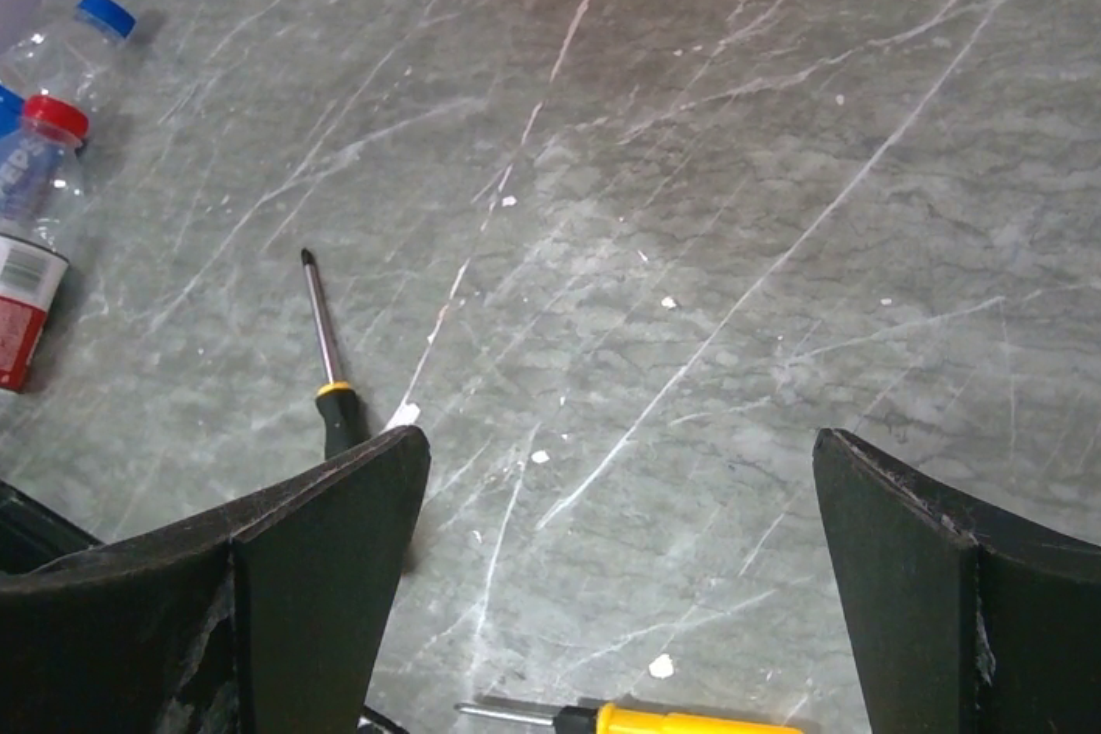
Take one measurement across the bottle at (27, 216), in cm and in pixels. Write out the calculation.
Actual size ≈ 19.2 cm
Opposite edges: (20, 389), (33, 97)
Apparent size = √((33 - 20)² + (389 - 97)²) = 292 px
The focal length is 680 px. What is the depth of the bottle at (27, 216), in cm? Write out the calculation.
Distance = focal length · actual size / apparent size = 680 · 19.2 / 292 = 44.7 cm
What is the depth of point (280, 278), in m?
0.40
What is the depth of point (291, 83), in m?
0.44
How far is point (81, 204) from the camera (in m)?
0.47
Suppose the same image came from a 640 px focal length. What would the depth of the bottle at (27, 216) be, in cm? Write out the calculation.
Distance = focal length · actual size / apparent size = 640 · 19.2 / 292 = 42.1 cm
